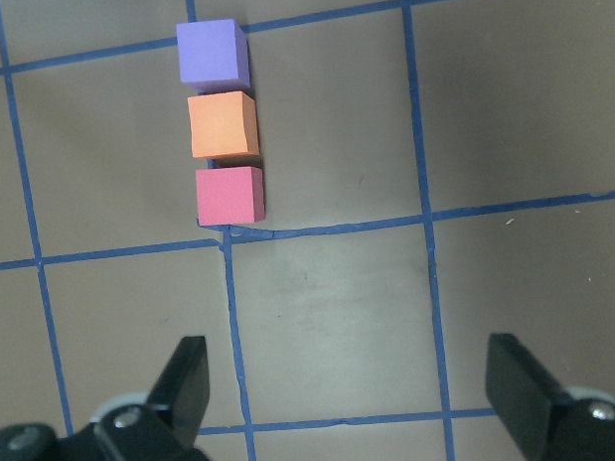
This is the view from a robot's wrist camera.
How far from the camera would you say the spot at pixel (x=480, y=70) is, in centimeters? 49.9
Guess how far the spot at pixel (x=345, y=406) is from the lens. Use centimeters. 55.9
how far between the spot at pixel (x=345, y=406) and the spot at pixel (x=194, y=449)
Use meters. 0.512
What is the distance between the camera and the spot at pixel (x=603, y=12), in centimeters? 47.8
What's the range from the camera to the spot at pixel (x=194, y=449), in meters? 0.082
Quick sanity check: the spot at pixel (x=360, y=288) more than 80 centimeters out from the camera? no
